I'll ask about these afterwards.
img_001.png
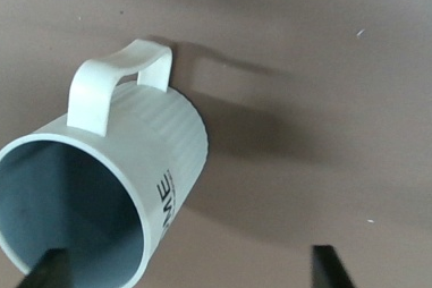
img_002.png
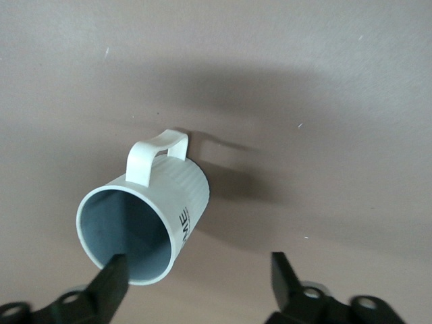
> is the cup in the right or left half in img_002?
left
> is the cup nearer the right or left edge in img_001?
left
